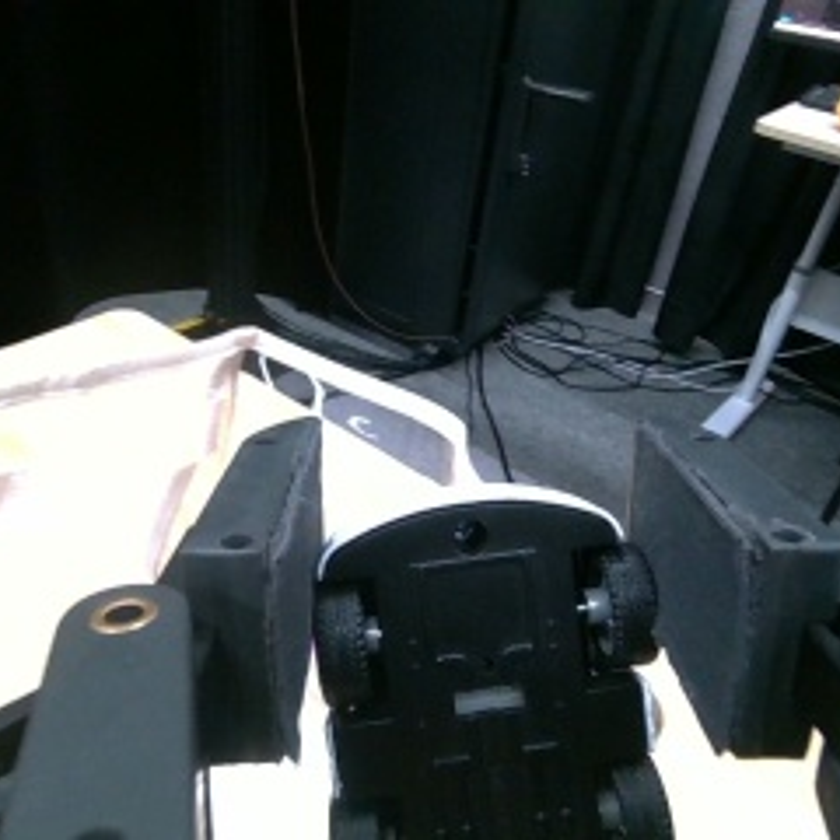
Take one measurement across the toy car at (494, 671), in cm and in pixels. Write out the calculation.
True size ~ 3.7 cm
Edges: (322, 679), (630, 666)
Size in the image = sqrt((630 - 322)**2 + (679 - 666)**2) = 308 px
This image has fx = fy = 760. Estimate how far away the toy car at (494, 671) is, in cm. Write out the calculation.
Depth = focal length * true size / size in the image = 760 * 3.7 / 308 = 9.1 cm
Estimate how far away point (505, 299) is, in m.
1.861
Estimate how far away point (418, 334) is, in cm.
175.1
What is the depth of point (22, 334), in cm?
158.2
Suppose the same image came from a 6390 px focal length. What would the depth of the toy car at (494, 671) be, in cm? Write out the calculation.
Depth = focal length * true size / size in the image = 6390 * 3.7 / 308 = 76.8 cm
